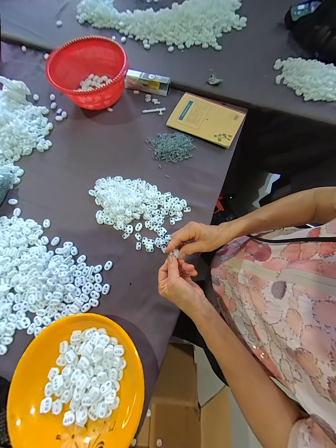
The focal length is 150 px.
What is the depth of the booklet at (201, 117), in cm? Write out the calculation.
Opposite edges: (174, 108), (237, 131)
Actual size: about 20.7 cm
Size in the image = sqrt((237 - 174)^2 + (131 - 108)^2) = 67 px
Distance = focal length * actual size / size in the image = 150 * 20.7 / 67 = 46.3 cm
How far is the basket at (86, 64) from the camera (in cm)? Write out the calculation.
Opposite edges: (45, 69), (128, 69)
Actual size: about 26.3 cm
Size in the image = 128 - 45 = 83 px
Distance = focal length * actual size / size in the image = 150 * 26.3 / 83 = 47.5 cm
